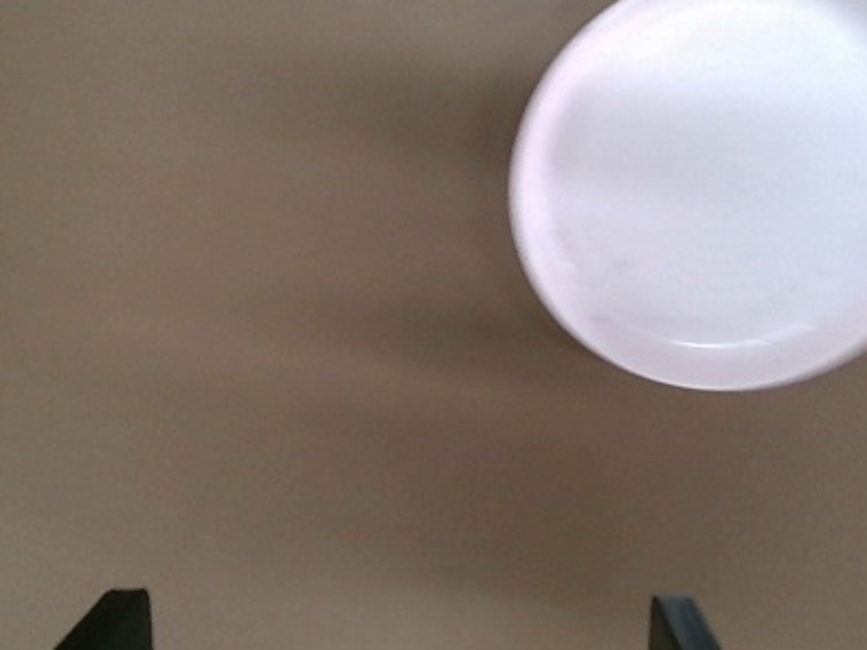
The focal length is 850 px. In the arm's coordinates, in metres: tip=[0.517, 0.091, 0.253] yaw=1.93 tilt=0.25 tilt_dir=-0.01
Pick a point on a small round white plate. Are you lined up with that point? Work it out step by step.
Small round white plate: pixel (745, 159)
Going straight down, the gripper lands at: (485, 248)
Gap right in the picture ≈ 0.114 m
Gap up in the picture ≈ 0.043 m
Picture right, in the arm's axes = (cos(yaw), sin(yaw)) = (cos(1.93), sin(1.93)) = (-0.352, 0.936)
Picture up, in the arm's axes = (-sin(yaw), cos(yaw)) = (-0.936, -0.352)
Move = gap right × picture right + gap up × picture up = 0.114 × (-0.352, 0.936) + 0.043 × (-0.936, -0.352) = (-0.080, 0.092) m
New position = tip + move = (0.517, 0.091) + (-0.080, 0.092) = (0.437, 0.183) m
Length of the move = √((-0.080)² + 0.092²) = 0.122 m
Lined up (within 0.02 m)? 0.122 ≥ 0.02, so no
